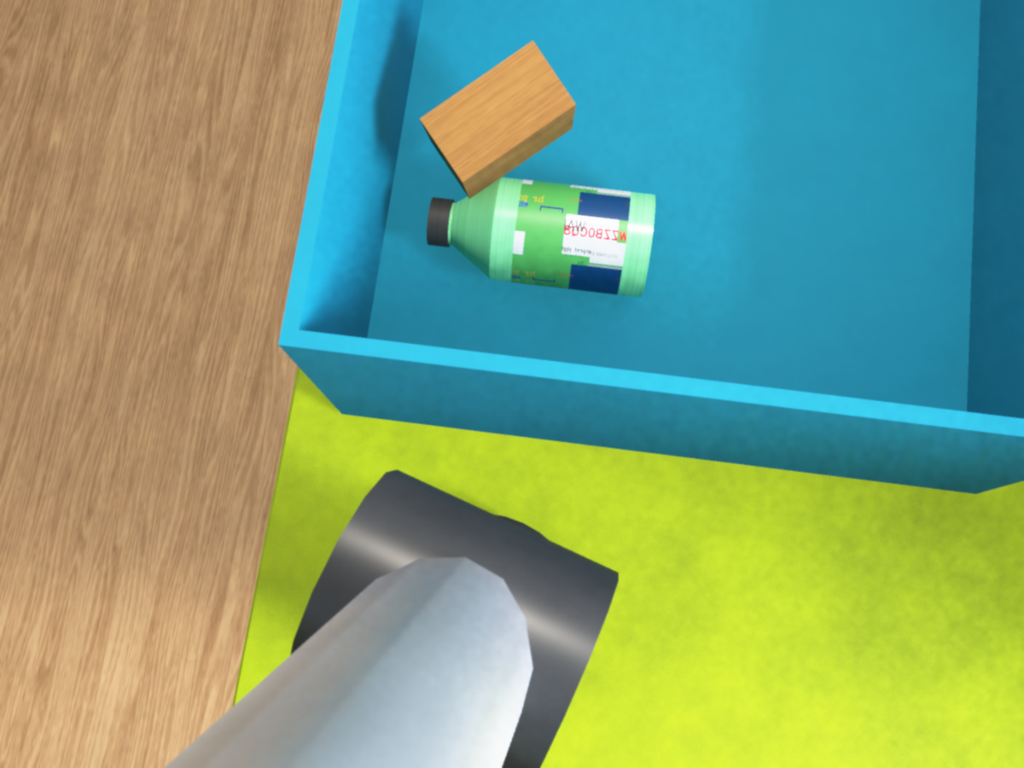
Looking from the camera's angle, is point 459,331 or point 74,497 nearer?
point 459,331

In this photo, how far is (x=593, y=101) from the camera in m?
0.696

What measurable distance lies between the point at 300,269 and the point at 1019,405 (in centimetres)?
39.9

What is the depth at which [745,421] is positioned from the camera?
1.698ft

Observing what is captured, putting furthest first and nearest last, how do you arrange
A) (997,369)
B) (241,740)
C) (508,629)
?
(997,369), (508,629), (241,740)

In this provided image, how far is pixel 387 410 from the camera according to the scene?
61.8cm

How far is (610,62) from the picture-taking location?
2.304 ft

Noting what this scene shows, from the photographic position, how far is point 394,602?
1.094ft

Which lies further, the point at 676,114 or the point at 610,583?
the point at 676,114

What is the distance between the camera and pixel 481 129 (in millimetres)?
567

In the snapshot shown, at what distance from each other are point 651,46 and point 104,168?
963 mm

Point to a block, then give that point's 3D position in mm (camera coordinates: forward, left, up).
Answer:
(500, 119), at (567, 6, 146)

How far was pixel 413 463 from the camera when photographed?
0.646 metres

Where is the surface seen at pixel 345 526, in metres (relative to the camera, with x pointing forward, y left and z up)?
(0.638, 0.104, -0.088)

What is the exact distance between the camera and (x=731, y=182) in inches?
26.83

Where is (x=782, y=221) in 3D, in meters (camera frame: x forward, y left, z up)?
(0.675, -0.178, 0.107)

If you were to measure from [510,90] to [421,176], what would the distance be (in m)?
0.136

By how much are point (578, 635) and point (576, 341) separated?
297 millimetres
